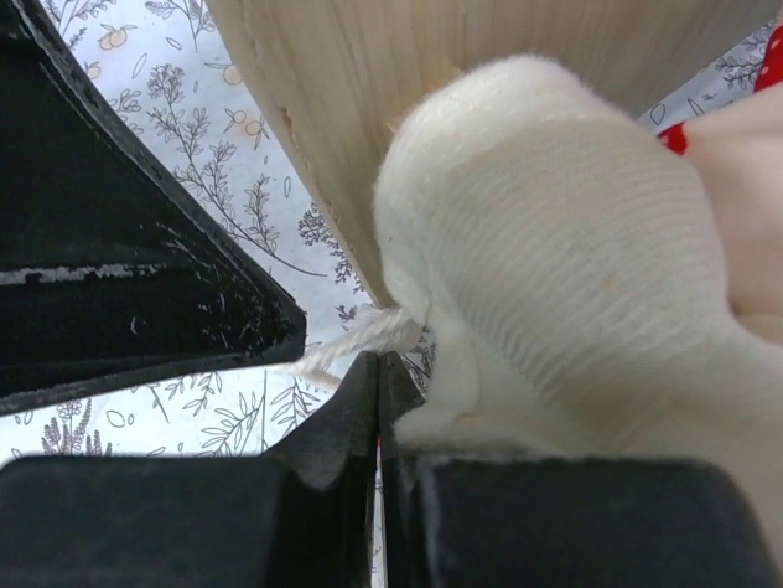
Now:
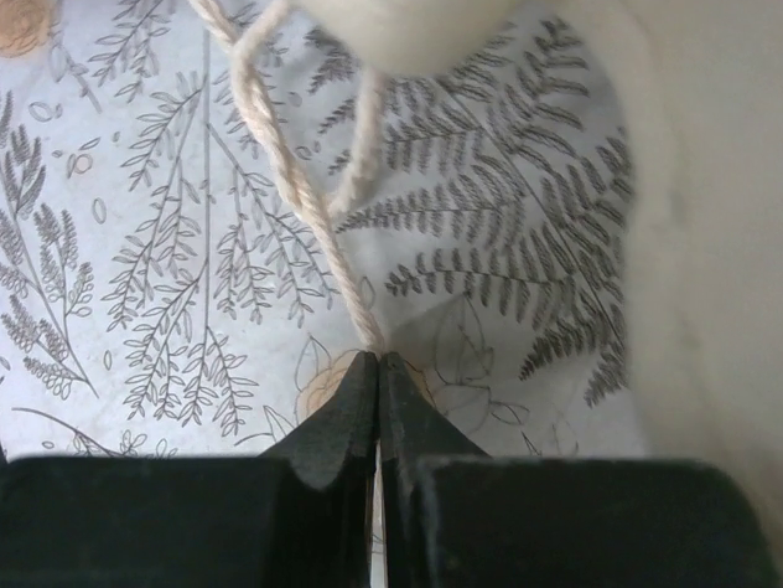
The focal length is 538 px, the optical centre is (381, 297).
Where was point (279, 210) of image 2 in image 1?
hidden
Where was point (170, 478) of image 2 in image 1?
on the gripper
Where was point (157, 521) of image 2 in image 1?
on the gripper
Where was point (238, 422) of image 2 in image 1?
out of view
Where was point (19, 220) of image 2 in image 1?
hidden
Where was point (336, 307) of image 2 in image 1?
out of view
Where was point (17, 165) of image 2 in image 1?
hidden
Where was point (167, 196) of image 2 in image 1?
hidden
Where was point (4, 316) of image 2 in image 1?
out of view
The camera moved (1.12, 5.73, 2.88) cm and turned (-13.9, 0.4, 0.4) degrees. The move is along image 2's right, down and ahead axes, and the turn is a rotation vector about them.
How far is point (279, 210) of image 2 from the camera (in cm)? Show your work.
Same point in image 1: hidden, so can't triangulate
Estimated depth ≈ 16.1 cm
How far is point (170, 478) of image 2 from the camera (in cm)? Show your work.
Same point in image 1: it moves with the camera, so can't triangulate
Estimated depth ≈ 3.3 cm
